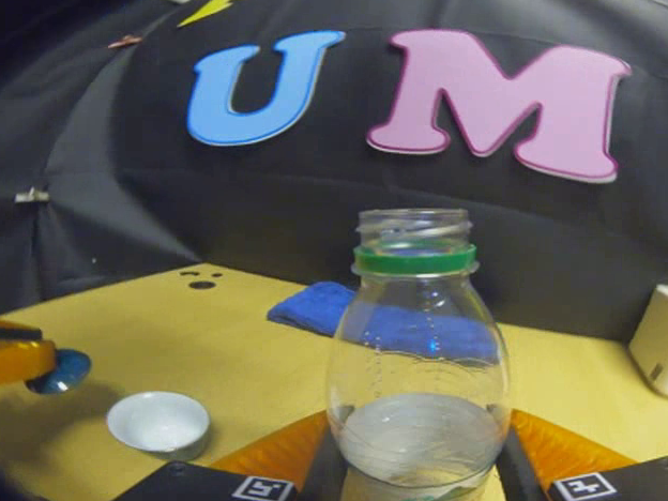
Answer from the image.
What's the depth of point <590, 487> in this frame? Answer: 5.1 cm
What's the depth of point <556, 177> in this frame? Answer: 49.2 cm
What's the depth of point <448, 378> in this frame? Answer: 8.9 cm
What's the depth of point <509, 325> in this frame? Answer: 58.1 cm
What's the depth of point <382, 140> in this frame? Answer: 61.6 cm
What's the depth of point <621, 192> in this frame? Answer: 44.1 cm
